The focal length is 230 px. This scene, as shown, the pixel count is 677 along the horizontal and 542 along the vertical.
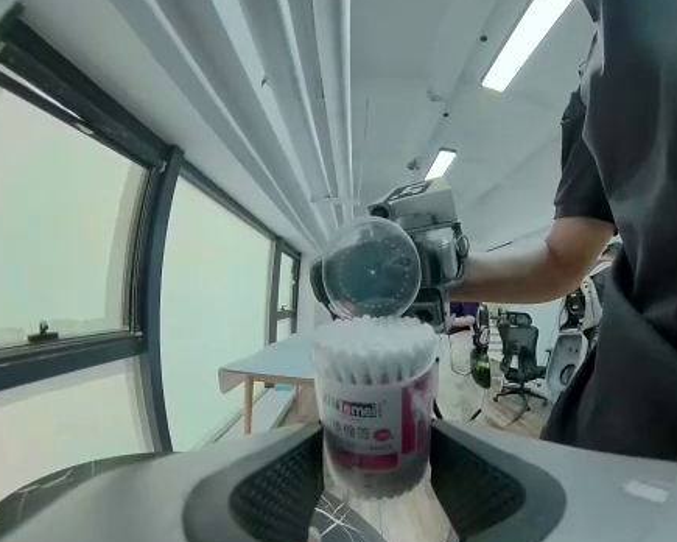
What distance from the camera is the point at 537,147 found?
240.8cm

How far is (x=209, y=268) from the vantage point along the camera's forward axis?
1.530 meters

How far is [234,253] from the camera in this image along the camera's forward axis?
73.01 inches

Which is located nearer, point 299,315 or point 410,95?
point 410,95

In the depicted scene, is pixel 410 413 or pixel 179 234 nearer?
pixel 410 413

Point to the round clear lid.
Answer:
[368,267]

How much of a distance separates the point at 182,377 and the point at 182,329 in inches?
11.19

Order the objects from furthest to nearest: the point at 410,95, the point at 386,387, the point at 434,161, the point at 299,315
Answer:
the point at 299,315 → the point at 434,161 → the point at 410,95 → the point at 386,387

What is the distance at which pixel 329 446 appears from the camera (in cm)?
9.0

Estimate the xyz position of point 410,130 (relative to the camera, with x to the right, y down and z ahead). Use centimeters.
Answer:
(83.3, -179.3, 269.3)

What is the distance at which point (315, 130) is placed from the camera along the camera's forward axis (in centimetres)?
125.9

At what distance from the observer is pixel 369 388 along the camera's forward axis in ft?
0.256

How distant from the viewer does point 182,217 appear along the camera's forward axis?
1.247 m

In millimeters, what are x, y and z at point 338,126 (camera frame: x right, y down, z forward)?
(-17, -747, 1156)

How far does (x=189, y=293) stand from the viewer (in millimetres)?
1315

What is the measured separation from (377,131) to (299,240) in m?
1.699

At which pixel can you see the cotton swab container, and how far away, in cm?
[374,415], 7.9 cm

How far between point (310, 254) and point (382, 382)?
3.593m

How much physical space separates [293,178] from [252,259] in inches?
33.12
